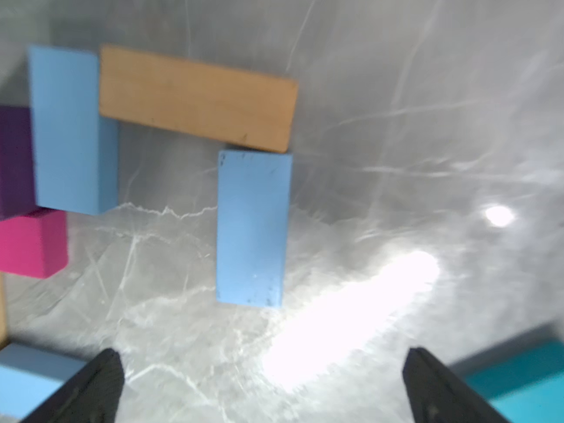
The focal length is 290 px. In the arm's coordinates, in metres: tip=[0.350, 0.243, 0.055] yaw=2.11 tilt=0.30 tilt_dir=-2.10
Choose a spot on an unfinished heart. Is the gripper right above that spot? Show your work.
Unfinished heart: at (197, 98)
Where the gripper would land: (261, 313)
Error right in the picture ≈ -0.024 m
Error up in the picture ≈ 0.082 m
Picture right, in the arm's axes = (cos(yaw), sin(yaw)) = (cos(2.11), sin(2.11)) = (-0.513, 0.858)
Picture up, in the arm's axes = (-sin(yaw), cos(yaw)) = (-0.858, -0.513)
Move = error right · picture right + error up · picture up = -0.024 · (-0.513, 0.858) + 0.082 · (-0.858, -0.513) = (-0.058, -0.063) m
New position = tip + move = (0.350, 0.243) + (-0.058, -0.063) = (0.292, 0.180) m
Distance to move = √((-0.058)² + (-0.063)²) = 0.086 m
Lined up (within 0.02 m)? 0.086 ≥ 0.02, so no
